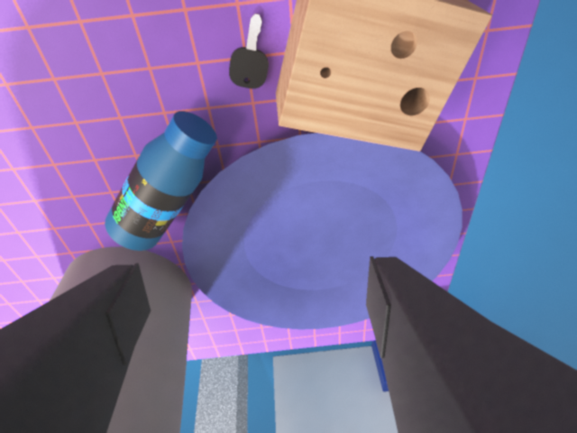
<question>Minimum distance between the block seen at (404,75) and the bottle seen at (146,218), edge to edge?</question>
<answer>44mm</answer>
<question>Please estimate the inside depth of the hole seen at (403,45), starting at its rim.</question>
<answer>5mm</answer>
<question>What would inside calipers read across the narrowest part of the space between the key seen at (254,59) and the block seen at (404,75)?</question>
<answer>8mm</answer>
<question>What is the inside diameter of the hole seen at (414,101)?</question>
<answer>17mm</answer>
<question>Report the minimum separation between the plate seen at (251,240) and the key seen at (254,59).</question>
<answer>36mm</answer>
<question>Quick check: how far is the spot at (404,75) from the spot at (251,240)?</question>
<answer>187mm</answer>
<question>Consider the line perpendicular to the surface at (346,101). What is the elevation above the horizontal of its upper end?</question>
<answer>90°</answer>
